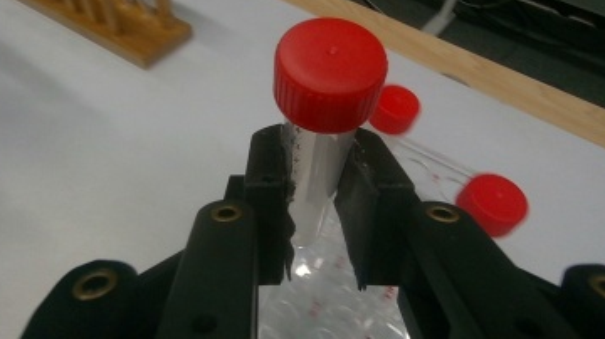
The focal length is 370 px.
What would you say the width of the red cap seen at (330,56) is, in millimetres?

19 mm.

